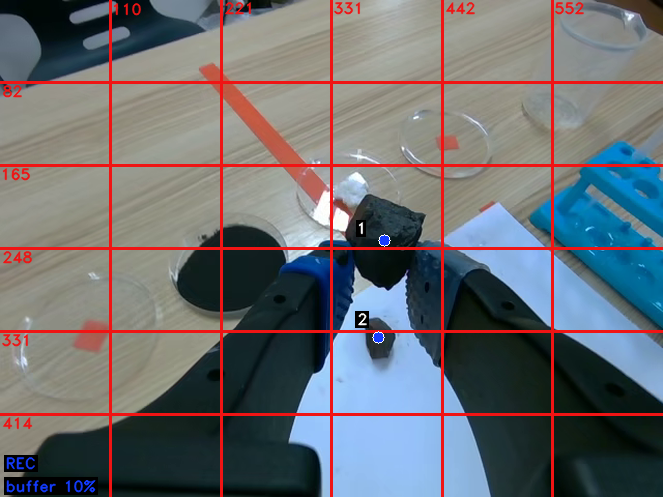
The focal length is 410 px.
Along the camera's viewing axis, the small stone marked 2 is 266 mm out.
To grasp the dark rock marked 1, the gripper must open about 24 mm.
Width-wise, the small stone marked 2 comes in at 19 mm.
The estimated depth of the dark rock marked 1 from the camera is 133 mm.
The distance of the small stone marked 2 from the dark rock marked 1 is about 146 mm.
